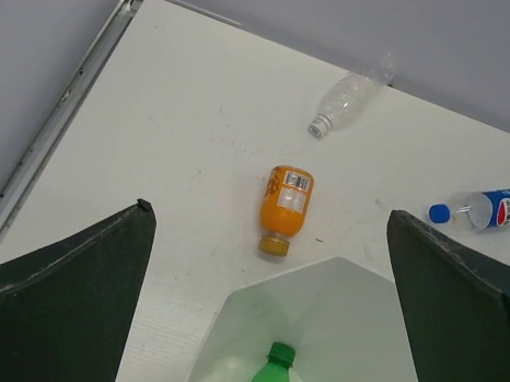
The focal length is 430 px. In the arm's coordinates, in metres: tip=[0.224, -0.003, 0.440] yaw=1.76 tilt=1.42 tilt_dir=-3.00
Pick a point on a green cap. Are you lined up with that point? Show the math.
Green cap: pixel (281, 354)
Spot straight below the gripper: (174, 358)
Error right in the image: about 0.117 m
Error up in the image: about 0.005 m
Image right, in the arm's axes = (cos(yaw), sin(yaw)) = (cos(1.76), sin(1.76)) = (-0.188, 0.982)
Image up, in the arm's axes = (-sin(yaw), cos(yaw)) = (-0.982, -0.188)
Move = error right * image right + error up * image up = 0.117 * (-0.188, 0.982) + 0.005 * (-0.982, -0.188) = (-0.027, 0.114) m
Target = tip + move = (0.224, -0.003) + (-0.027, 0.114) = (0.197, 0.111) m
Distance to move = sqrt((-0.027)^2 + 0.114^2) = 0.117 m
Lined up (within 0.02 m)? 0.117 >= 0.02, so no
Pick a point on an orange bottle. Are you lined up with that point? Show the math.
Orange bottle: pixel (289, 189)
Spot straight below the gripper: (174, 358)
Error right in the image: about 0.118 m
Error up in the image: about 0.207 m
Image right, in the arm's axes = (cos(yaw), sin(yaw)) = (cos(1.76), sin(1.76)) = (-0.188, 0.982)
Image up, in the arm's axes = (-sin(yaw), cos(yaw)) = (-0.982, -0.188)
Move = error right * image right + error up * image up = 0.118 * (-0.188, 0.982) + 0.207 * (-0.982, -0.188) = (-0.225, 0.077) m
Target = tip + move = (0.224, -0.003) + (-0.225, 0.077) = (-0.001, 0.074) m
Distance to move = sqrt((-0.225)^2 + 0.077^2) = 0.238 m
Lined up (within 0.02 m)? 0.238 >= 0.02, so no
